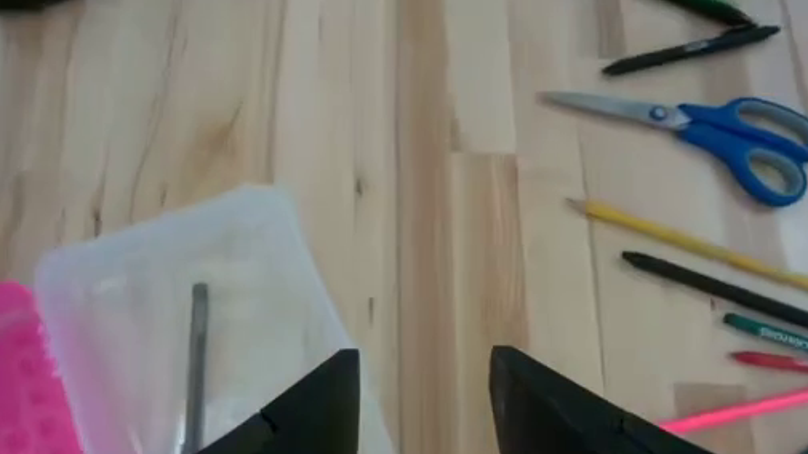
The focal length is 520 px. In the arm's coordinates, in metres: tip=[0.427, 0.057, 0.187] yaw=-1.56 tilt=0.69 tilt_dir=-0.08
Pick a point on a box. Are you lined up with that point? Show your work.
Box: at (212, 366)
Where the gripper would land if it went straight down: (376, 431)
Gap right in the picture ≈ -0.091 m
Gap up in the picture ≈ 0.033 m
Picture right, in the arm's axes = (cos(yaw), sin(yaw)) = (cos(-1.56), sin(-1.56)) = (0.011, -1.000)
Picture up, in the arm's axes = (-sin(yaw), cos(yaw)) = (1.000, 0.011)
Move = gap right · picture right + gap up · picture up = -0.091 · (0.011, -1.000) + 0.033 · (1.000, 0.011) = (0.032, 0.091) m
Target = tip + move = (0.427, 0.057) + (0.032, 0.091) = (0.459, 0.148) m
Length of the move = √(0.032² + 0.091²) = 0.096 m
Lined up (within 0.02 m)? 0.096 ≥ 0.02, so no
